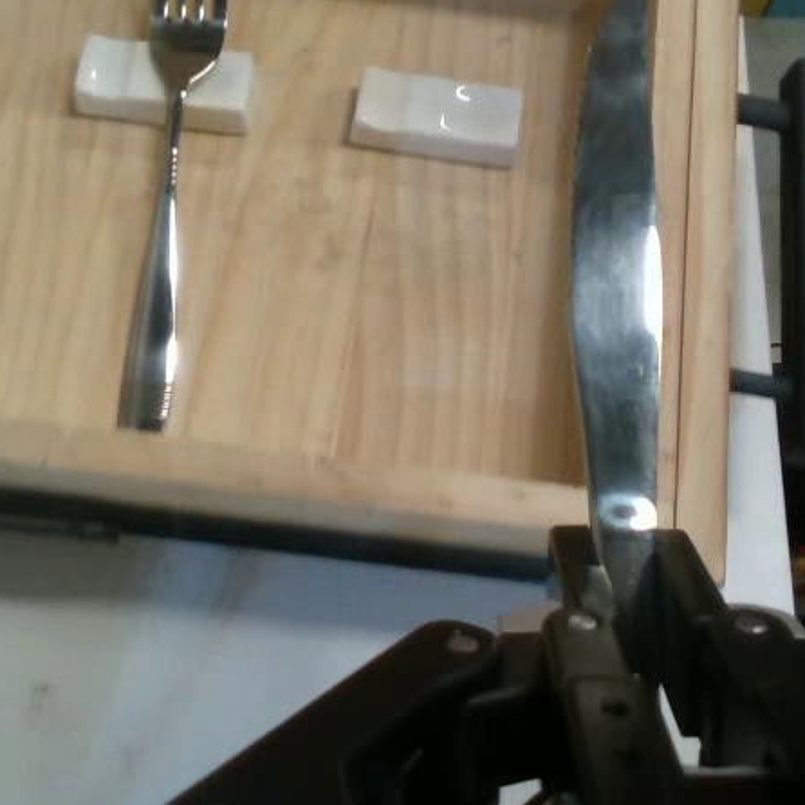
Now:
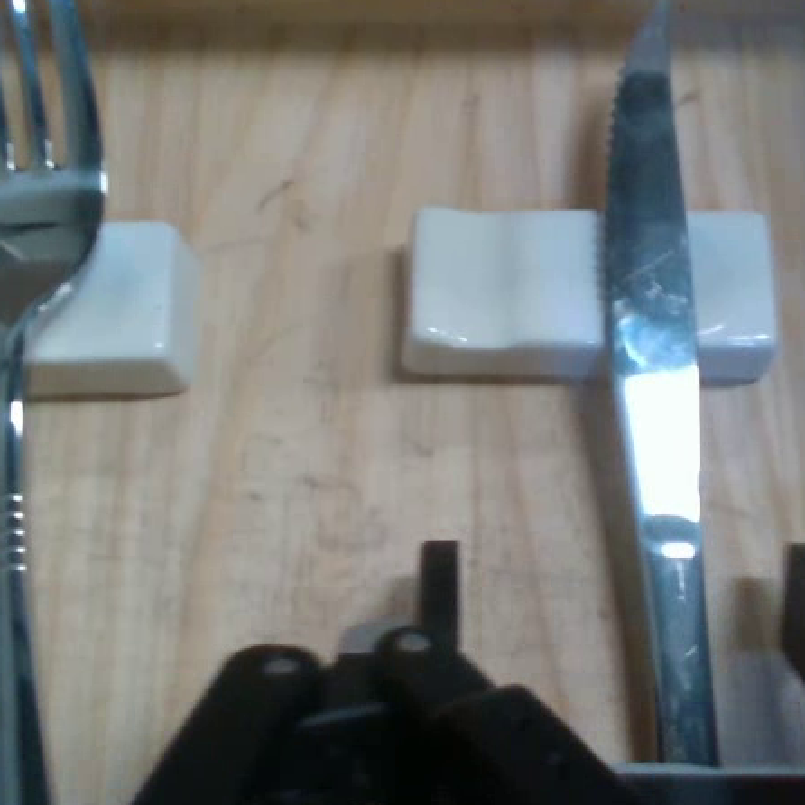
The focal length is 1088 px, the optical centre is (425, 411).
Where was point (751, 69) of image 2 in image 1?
[540, 30]
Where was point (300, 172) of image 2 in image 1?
[313, 45]
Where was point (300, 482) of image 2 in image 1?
[295, 182]
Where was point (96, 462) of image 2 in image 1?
[202, 160]
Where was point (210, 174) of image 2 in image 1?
[269, 39]
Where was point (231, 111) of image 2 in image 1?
[283, 11]
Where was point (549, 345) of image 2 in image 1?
[416, 134]
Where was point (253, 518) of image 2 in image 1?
[272, 194]
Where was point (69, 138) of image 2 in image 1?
[210, 9]
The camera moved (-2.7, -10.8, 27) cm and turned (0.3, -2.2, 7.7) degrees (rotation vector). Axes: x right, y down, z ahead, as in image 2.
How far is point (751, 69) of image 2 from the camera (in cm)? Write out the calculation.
Match in image 1: (540, 30)
Lens distortion: small
With the camera's turn undone = (540, 30) rotated by (-0.3, 2.2, -7.7) degrees = (530, 20)
Shift in x = 530 − 751 = -221 px
Pixels from centre = 530 − 425 = 105 px
Depth = (focal length × move right − pixels from centre × move ahead) ÷ shift = (1088 × (-2.7) − 105 × 27) ÷ (-221) = (-2937.6 − 2835) ÷ (-221) = -5772.6 ÷ (-221) = 26.1 cm
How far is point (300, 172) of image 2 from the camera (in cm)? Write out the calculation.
Match in image 1: (313, 45)
Lens distortion: small
With the camera's turn undone = (313, 45) rotated by (-0.3, 2.2, -7.7) degrees = (308, 68)
Shift in y = 68 − 172 = -104 px
Pixels from centre = 68 − 411 = -343 px
Depth = (focal length × move down − pixels from centre × move ahead) ÷ shift = (1088 × (-10.8) − (-343) × 27) ÷ (-104) = (-11750.4 − (-9261)) ÷ (-104) = -2489.4 ÷ (-104) = 23.9 cm
